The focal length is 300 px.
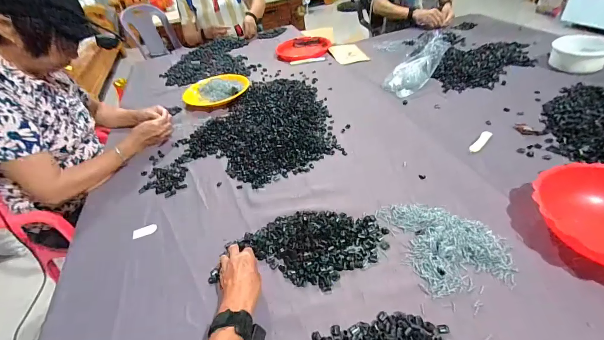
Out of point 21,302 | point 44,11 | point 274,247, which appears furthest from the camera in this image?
point 21,302

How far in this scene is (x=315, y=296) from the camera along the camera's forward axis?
0.500 m

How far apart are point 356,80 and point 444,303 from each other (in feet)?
2.811

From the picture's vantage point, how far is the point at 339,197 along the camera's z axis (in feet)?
2.142

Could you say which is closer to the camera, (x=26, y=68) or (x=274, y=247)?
(x=274, y=247)

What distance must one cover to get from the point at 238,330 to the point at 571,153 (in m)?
0.830

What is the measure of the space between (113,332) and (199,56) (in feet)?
4.243

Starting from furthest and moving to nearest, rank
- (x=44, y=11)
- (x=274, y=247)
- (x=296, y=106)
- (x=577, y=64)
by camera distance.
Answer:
1. (x=577, y=64)
2. (x=296, y=106)
3. (x=44, y=11)
4. (x=274, y=247)

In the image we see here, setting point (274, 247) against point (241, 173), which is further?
point (241, 173)

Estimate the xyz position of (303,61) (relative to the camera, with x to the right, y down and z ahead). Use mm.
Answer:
(8, -474, 1286)

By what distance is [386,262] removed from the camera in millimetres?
531

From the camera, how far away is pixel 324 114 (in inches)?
36.90

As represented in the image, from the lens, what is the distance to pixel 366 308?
475 mm

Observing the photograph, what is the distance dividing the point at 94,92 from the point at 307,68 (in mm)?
2064

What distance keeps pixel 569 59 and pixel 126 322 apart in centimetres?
155.0

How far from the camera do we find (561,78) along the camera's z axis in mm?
997

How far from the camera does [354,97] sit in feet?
3.332

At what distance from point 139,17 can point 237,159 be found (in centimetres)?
184.6

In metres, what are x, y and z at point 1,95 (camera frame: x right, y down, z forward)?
(-0.653, -0.161, 0.641)

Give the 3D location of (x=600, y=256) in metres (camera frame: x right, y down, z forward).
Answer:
(0.444, 0.129, 0.440)

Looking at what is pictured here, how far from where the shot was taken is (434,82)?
3.381 ft

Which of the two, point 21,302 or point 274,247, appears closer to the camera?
point 274,247

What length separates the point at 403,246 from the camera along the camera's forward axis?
552 mm
